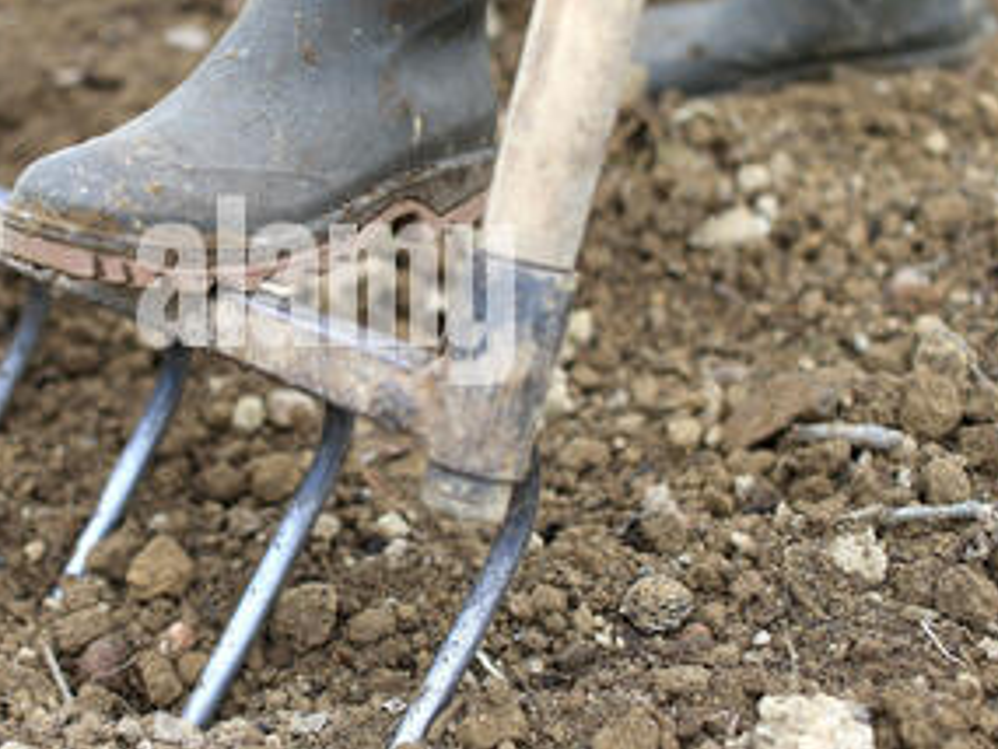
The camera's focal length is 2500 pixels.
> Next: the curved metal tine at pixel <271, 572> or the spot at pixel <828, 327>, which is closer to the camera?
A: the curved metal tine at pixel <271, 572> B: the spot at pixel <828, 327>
A: the curved metal tine at pixel <271, 572>
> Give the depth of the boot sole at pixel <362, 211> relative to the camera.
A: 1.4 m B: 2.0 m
A: 1.4 m
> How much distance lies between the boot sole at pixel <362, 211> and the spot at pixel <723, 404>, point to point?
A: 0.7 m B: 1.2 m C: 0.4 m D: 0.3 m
D: 0.3 m
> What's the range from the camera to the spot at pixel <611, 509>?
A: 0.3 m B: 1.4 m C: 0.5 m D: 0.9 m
B: 1.4 m
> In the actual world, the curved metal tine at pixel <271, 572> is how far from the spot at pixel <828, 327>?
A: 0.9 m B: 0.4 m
B: 0.4 m
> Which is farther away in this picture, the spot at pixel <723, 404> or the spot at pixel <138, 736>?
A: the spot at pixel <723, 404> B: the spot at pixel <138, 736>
A: the spot at pixel <723, 404>
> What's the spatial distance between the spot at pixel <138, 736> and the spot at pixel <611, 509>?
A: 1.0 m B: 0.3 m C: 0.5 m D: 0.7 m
B: 0.3 m
